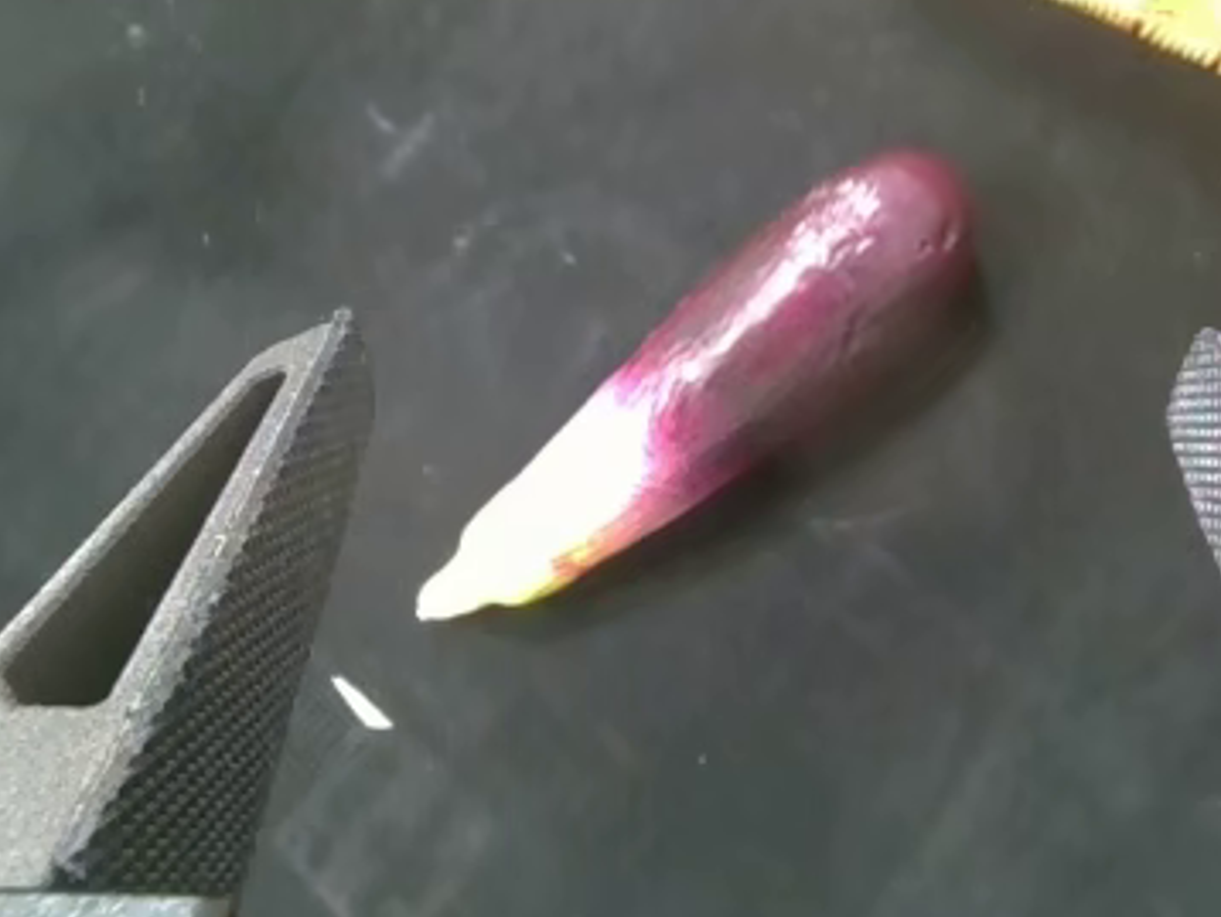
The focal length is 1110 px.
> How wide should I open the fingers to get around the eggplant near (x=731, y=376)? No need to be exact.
~4 cm
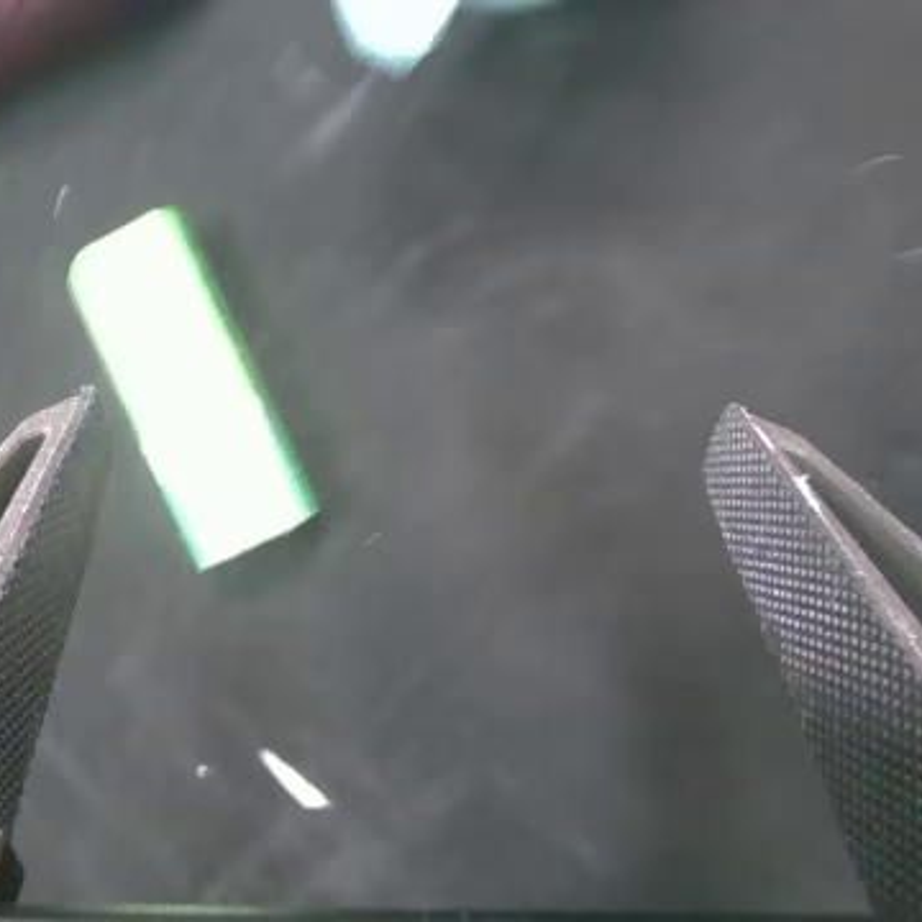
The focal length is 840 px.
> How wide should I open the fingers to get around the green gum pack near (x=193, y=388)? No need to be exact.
~3 cm
